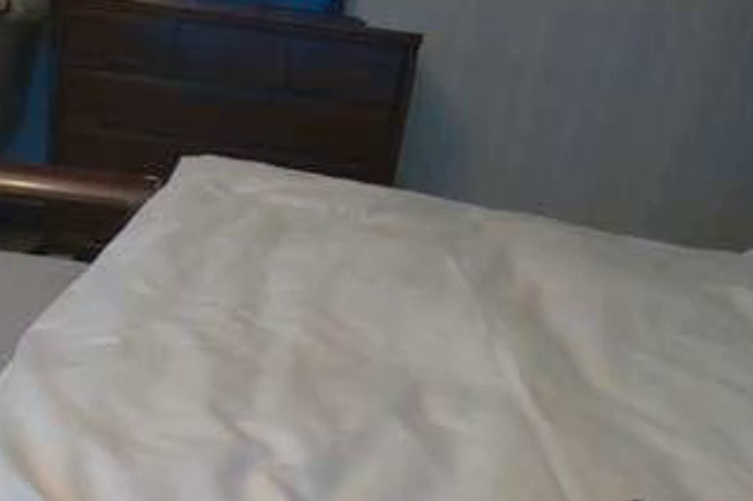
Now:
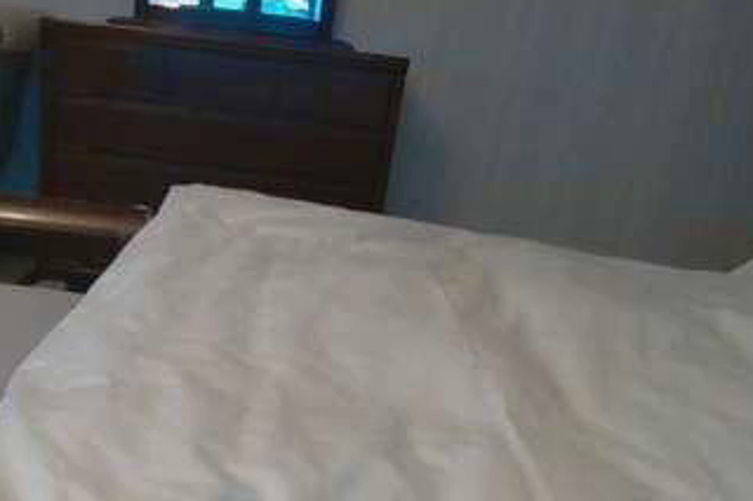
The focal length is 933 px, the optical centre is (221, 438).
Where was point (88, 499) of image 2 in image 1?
[100, 453]
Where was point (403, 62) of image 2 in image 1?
[416, 38]
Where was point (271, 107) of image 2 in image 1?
[282, 82]
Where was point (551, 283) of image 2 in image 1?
[564, 257]
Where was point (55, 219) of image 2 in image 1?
[64, 188]
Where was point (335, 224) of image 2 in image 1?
[346, 196]
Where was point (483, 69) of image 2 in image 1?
[496, 47]
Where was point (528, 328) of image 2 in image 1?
[541, 299]
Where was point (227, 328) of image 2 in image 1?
[238, 293]
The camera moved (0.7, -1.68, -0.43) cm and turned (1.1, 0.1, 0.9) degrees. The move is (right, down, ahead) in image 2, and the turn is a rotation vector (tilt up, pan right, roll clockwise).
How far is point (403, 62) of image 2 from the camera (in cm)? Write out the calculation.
In image 1: (416, 38)
Lens distortion: small
Corrected for the turn = (416, 38) rotated by (-1.1, -0.1, -0.9) degrees = (407, 56)
Parallax in y = 56 - 62 = -6 px, too small to triangulate
Depth ≈ 283.4 cm
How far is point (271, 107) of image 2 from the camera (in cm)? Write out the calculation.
In image 1: (282, 82)
Lens distortion: small
Corrected for the turn = (282, 82) rotated by (-1.1, -0.1, -0.9) degrees = (275, 102)
Parallax in y = 102 - 107 = -5 px, too small to triangulate
Depth ≈ 290.0 cm
